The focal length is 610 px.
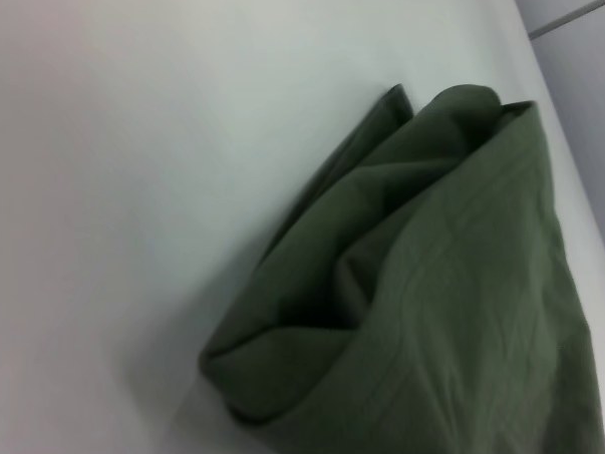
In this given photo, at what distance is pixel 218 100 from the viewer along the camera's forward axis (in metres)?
0.228

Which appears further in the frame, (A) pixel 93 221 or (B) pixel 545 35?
(B) pixel 545 35

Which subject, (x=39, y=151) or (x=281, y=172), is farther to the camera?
(x=281, y=172)

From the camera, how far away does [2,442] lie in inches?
5.39

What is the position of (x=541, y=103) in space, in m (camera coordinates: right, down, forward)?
(0.230, -0.119, 0.597)

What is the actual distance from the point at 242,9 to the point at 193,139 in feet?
0.255

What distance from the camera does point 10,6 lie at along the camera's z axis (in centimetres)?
17.1

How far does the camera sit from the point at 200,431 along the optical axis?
17.9cm

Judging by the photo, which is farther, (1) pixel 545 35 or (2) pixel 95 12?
(1) pixel 545 35

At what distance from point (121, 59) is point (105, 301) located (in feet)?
0.263

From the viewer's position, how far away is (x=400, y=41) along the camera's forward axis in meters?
0.380

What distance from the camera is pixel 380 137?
30.3cm

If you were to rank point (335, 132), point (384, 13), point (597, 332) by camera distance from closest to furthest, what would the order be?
point (335, 132) < point (384, 13) < point (597, 332)

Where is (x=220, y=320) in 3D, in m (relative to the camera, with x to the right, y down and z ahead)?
(-0.027, 0.030, 0.197)

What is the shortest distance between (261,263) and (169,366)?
57 mm

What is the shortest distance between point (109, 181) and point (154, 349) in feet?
0.166

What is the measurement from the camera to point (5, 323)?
0.476ft

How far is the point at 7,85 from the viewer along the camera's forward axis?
16.3 centimetres

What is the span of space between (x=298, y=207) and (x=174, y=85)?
69 millimetres

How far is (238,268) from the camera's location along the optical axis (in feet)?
0.691

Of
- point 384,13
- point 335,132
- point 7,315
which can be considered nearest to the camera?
point 7,315

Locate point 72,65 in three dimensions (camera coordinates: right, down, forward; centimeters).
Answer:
(-6.8, -4.8, 18.1)

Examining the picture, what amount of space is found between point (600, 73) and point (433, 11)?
28.0 cm
